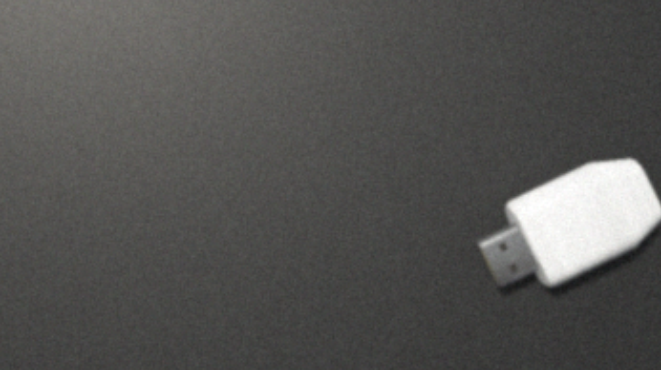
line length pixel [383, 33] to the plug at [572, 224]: 42 millimeters
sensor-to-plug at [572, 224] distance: 107 millimeters
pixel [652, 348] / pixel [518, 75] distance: 49 millimeters
